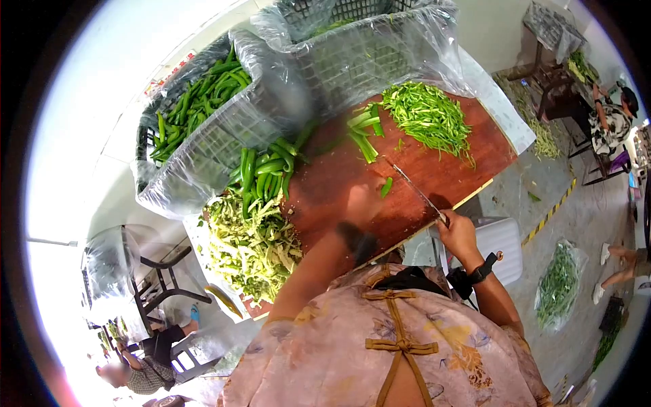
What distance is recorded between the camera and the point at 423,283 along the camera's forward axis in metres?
0.369

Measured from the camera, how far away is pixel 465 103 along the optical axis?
51.3 centimetres

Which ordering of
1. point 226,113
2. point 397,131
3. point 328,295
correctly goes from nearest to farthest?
point 328,295, point 226,113, point 397,131

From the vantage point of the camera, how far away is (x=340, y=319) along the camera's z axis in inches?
9.04

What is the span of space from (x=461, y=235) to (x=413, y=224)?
6.34 inches

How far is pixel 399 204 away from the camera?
52.5 cm

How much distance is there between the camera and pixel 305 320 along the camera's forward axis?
0.235 meters

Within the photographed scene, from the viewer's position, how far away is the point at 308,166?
549 mm

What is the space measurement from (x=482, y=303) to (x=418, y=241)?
96.4 cm

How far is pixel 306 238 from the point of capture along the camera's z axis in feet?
1.807

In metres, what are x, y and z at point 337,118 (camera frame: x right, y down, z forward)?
(-0.019, -0.275, 0.549)

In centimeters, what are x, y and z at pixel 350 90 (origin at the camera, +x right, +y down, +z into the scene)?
(1.7, -35.1, 50.9)

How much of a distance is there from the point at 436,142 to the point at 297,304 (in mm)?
521

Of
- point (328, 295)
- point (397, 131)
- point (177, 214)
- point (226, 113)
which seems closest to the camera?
point (328, 295)

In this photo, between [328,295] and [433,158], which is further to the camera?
[433,158]

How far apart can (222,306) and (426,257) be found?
109.4 cm

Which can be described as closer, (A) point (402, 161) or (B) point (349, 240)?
(B) point (349, 240)

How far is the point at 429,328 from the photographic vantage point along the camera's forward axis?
0.700ft

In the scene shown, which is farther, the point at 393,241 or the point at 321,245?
the point at 393,241

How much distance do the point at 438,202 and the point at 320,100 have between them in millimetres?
407

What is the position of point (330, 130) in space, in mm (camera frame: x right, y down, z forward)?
(-40, -237, 551)

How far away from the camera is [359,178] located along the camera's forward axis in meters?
0.536

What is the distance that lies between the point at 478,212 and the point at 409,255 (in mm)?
551
